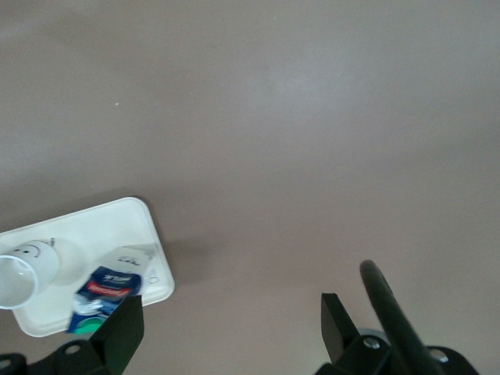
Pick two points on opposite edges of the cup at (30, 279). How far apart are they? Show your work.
Actual size ≈ 10.6 cm
Edge pixels: (30, 241), (30, 301)
Apparent size = 301 − 241 = 60 px
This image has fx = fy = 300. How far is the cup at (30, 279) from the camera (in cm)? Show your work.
Depth = focal length × actual size ÷ apparent size = 300 × 10.6 ÷ 60 = 53.0 cm
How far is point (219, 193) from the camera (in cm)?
59.4
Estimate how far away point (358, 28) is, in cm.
56.3
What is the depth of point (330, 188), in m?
0.612
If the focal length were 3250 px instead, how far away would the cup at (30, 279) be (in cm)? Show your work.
Depth = focal length × actual size ÷ apparent size = 3250 × 10.6 ÷ 60 = 574.2 cm
